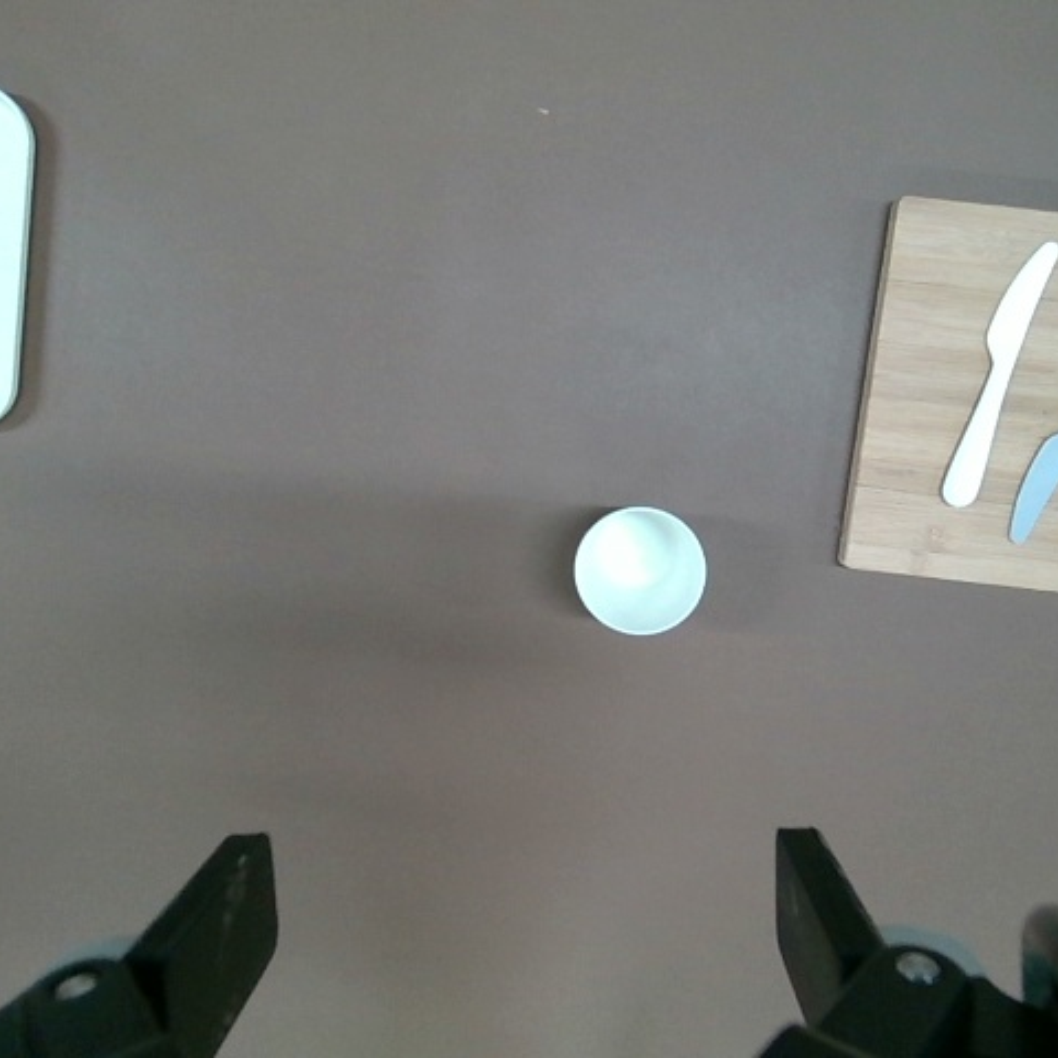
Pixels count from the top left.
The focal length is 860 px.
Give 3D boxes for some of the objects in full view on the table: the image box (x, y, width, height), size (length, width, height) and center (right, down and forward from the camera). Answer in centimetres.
small white cup: [573, 507, 135, 128]; [7.8, 7.0, 6.5]; [7.1, 2.3, 54.7] cm

